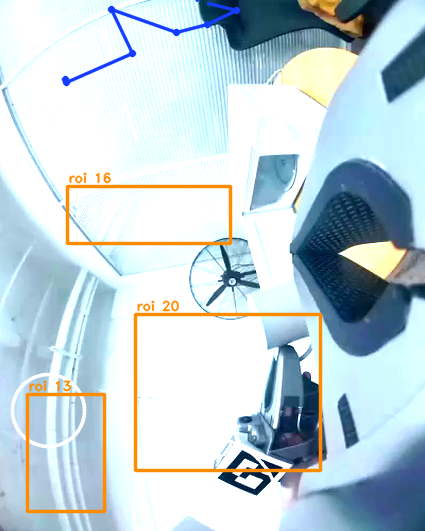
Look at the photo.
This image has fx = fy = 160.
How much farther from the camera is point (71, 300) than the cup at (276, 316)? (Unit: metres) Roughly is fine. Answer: 1.2 metres
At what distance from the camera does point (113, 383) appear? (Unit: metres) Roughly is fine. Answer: 1.4 metres
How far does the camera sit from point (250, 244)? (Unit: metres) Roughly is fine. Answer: 0.6 metres
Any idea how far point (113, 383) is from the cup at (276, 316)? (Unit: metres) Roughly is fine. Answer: 2.1 metres
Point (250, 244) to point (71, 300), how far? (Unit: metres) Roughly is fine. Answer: 1.9 metres
